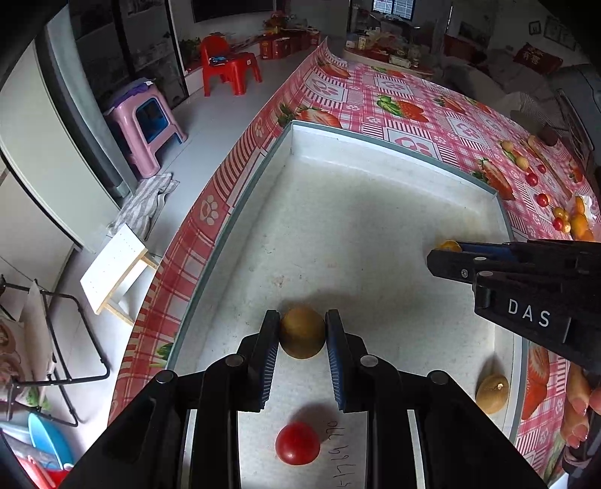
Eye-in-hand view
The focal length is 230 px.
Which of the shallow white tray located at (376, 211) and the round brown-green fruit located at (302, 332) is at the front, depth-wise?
the round brown-green fruit
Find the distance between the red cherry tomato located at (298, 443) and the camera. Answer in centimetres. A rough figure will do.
around 8 cm
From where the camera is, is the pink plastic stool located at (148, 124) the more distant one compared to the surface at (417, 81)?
yes
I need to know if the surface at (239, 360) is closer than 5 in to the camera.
yes
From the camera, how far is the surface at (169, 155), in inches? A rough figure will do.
around 42 in
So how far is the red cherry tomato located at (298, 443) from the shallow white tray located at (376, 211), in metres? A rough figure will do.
around 0.16 m
